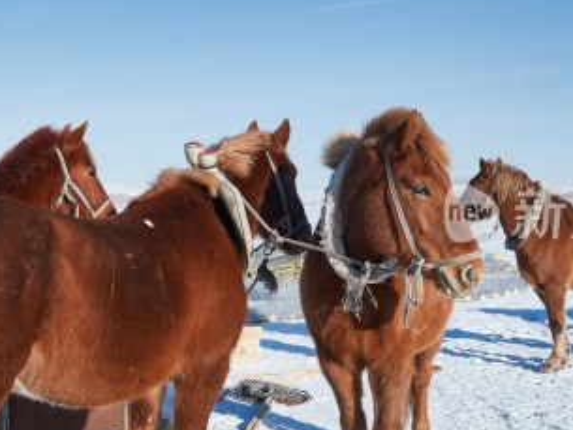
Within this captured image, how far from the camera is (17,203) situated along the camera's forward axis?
10.2 ft

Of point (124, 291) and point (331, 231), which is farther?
point (331, 231)

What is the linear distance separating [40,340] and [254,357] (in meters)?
6.10

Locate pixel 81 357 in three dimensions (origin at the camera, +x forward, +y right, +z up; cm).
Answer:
(321, -95, -67)

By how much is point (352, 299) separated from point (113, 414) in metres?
2.30

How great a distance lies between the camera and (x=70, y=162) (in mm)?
4780

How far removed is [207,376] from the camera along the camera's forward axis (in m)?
3.92

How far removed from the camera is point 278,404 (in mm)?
7638

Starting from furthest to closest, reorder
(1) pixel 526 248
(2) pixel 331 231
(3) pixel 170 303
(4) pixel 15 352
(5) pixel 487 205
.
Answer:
(1) pixel 526 248, (5) pixel 487 205, (2) pixel 331 231, (3) pixel 170 303, (4) pixel 15 352

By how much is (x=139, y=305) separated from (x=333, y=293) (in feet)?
4.94

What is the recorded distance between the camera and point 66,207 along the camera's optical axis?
15.3ft

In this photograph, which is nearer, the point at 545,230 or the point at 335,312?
the point at 335,312

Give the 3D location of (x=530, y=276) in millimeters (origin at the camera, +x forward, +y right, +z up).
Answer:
(9923, 2888, -780)

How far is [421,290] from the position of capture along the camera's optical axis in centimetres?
413

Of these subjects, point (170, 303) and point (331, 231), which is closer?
point (170, 303)

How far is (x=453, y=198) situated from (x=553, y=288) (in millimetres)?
5924

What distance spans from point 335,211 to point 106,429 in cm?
257

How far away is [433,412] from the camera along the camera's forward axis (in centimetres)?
749

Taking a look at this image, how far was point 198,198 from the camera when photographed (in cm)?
415

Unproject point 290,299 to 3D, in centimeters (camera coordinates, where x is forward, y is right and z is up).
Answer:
(1484, -1, -171)

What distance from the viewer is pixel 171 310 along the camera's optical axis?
358 centimetres

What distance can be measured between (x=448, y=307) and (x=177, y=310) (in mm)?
2217

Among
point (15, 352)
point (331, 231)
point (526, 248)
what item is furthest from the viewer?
point (526, 248)
